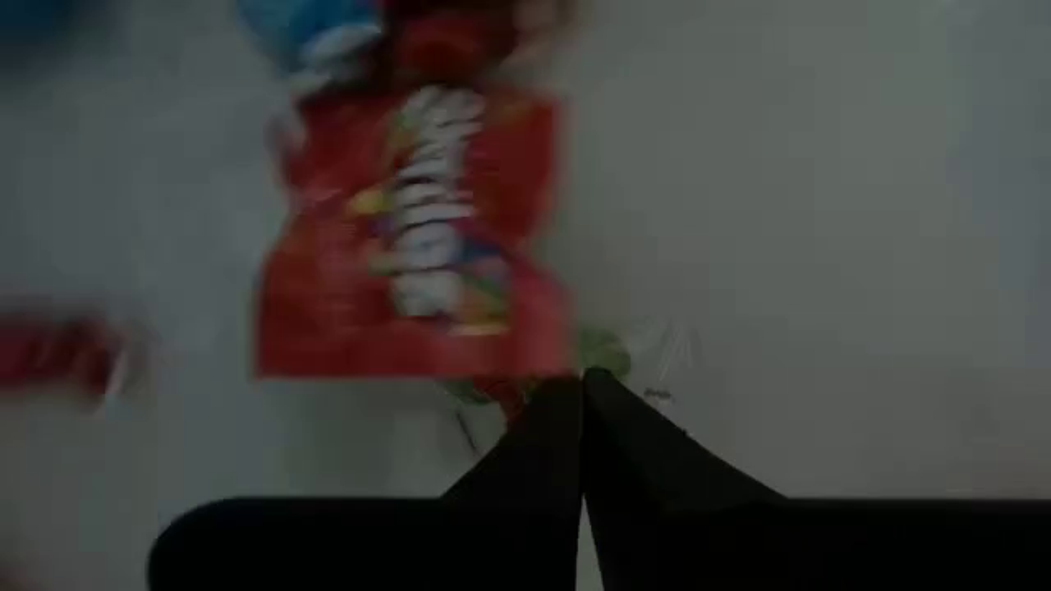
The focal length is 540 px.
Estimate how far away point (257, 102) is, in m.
0.131
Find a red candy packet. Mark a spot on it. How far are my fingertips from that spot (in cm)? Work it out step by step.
Where the fingertips would meet: at (581, 389), depth: about 10.9 cm
Red candy packet: at (406, 294), depth: about 10.1 cm
Ahead = object depth - fingertip depth = 10.1 - 10.9 = -0.8 cm
Right of the fingertips: about -3.4 cm
Down from the fingertips: about -1.9 cm
Straight-line distance = sqrt(ahead^2 + right^2 + down^2) = sqrt((-0.8)^2 + (-3.4)^2 + (-1.9)^2) = 4.0 cm
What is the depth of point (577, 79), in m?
0.137
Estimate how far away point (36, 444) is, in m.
0.127
